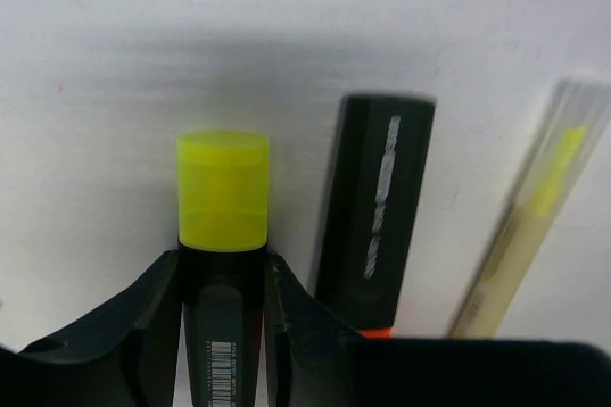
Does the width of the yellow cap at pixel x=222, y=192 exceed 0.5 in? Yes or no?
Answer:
Yes
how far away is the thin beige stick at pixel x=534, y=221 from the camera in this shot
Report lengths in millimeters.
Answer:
141
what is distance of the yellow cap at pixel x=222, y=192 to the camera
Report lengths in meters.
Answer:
0.118
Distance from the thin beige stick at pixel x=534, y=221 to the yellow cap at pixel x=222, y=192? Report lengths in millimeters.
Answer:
102
